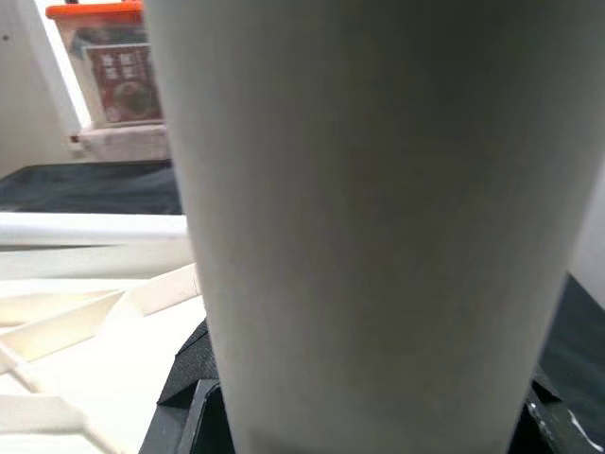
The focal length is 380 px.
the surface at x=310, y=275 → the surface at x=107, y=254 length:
41.1 cm
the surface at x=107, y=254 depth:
40.5 cm
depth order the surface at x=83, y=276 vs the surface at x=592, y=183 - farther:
the surface at x=83, y=276
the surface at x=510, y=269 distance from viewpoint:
5.0 cm
